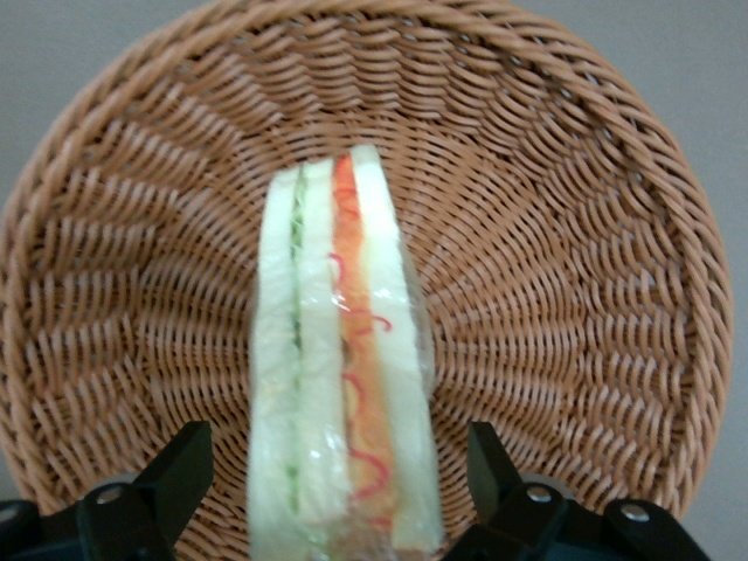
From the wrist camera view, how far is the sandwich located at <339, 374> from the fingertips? 4.6 centimetres
